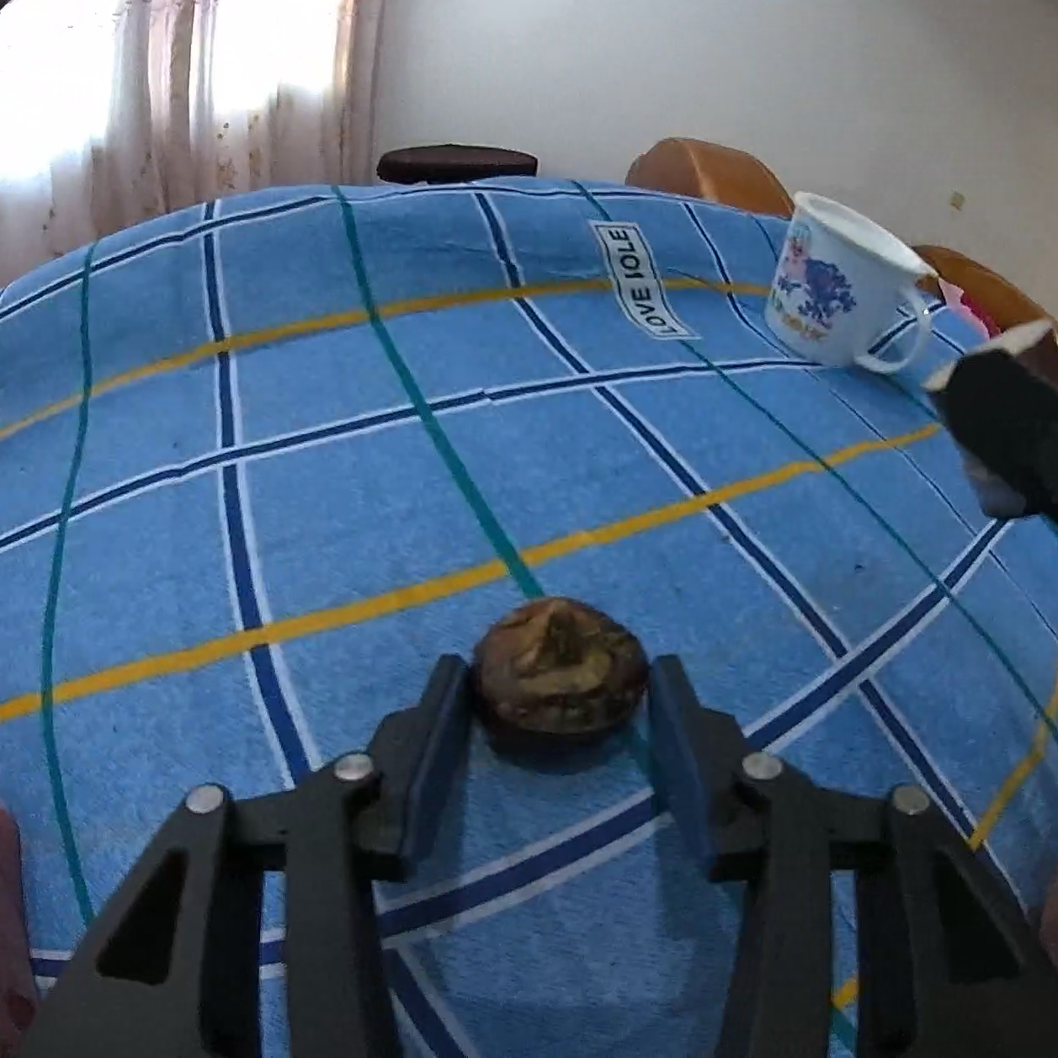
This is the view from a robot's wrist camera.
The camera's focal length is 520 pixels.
Before the grasp: does the round brown mottled fruit seen at x=561, y=676 fit within a 8.3 cm grip aperture? Reply YES or NO. Answer: YES
